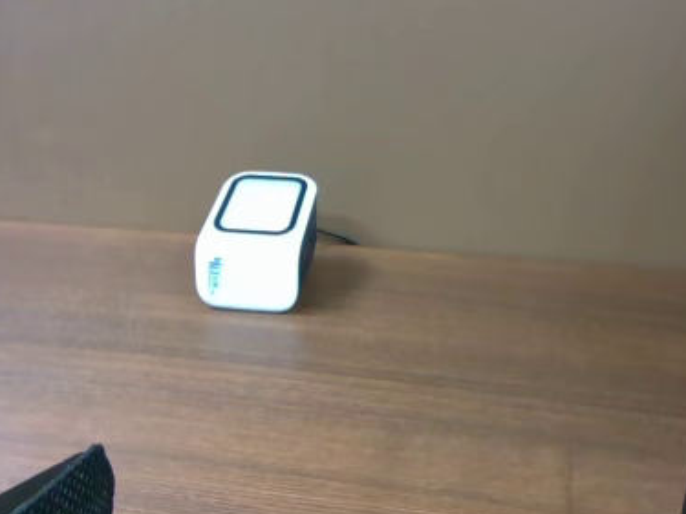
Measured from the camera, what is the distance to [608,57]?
20.24 inches

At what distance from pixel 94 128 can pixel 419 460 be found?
19.42 inches

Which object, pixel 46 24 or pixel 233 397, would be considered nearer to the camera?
pixel 233 397

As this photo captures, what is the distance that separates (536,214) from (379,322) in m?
0.213

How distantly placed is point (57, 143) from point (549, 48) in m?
0.513

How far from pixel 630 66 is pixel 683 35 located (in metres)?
0.049

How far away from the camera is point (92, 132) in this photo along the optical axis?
64.9 cm

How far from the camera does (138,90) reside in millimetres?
618

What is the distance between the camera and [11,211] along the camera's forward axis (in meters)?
0.710

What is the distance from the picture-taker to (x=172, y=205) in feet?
2.189

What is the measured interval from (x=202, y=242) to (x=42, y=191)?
28.7cm

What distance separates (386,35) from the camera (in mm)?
546

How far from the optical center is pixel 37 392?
0.423m

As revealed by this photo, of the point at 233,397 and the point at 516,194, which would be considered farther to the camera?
the point at 516,194

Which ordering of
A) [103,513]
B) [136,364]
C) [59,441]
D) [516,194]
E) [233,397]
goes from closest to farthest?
[103,513], [59,441], [233,397], [136,364], [516,194]

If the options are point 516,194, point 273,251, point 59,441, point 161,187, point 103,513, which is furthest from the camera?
point 161,187

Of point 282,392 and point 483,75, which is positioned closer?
point 282,392

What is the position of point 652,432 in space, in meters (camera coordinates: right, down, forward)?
(0.203, 0.115, 0.370)

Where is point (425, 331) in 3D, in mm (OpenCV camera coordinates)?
(69, 62, 486)

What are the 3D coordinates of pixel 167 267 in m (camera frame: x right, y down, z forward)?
(-0.170, 0.011, 0.598)

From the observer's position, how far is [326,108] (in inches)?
23.12

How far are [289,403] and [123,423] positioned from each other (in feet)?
0.345

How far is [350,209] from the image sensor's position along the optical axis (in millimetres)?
627
